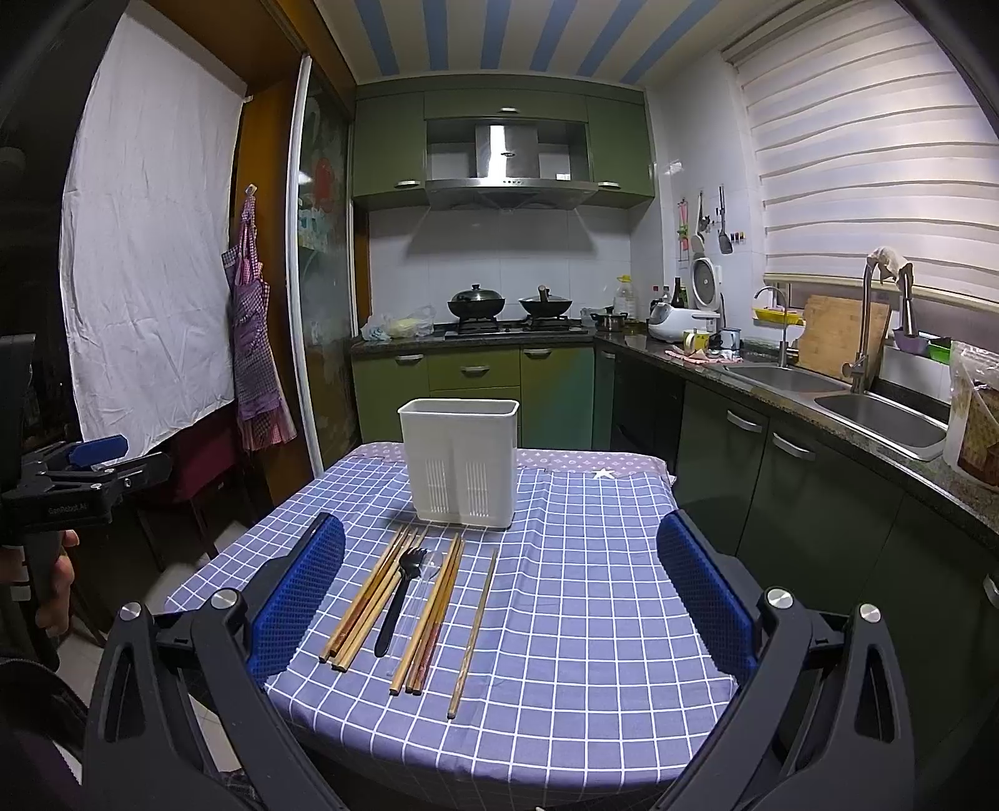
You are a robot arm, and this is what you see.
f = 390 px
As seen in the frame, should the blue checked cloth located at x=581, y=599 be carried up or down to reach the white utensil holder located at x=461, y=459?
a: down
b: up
b
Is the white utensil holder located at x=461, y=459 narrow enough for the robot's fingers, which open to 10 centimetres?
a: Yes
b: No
b
